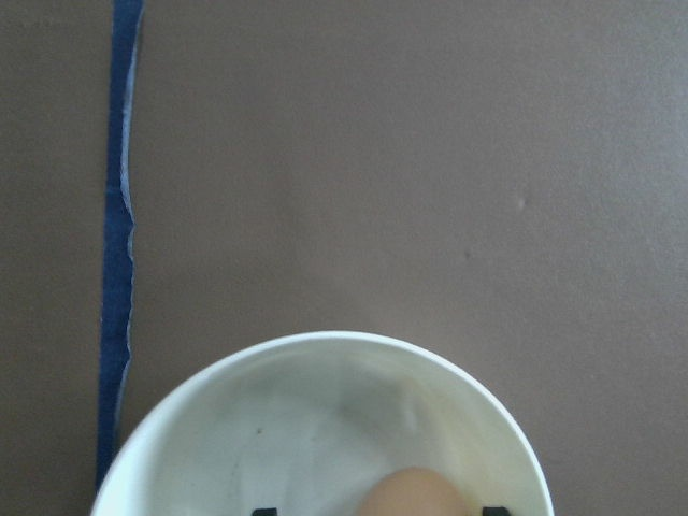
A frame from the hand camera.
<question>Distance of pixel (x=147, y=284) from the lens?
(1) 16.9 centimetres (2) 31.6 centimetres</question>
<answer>1</answer>
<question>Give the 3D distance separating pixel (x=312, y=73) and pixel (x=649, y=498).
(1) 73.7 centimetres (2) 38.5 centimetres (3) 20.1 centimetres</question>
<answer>3</answer>
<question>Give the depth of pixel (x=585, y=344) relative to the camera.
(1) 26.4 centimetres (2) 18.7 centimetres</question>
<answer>2</answer>
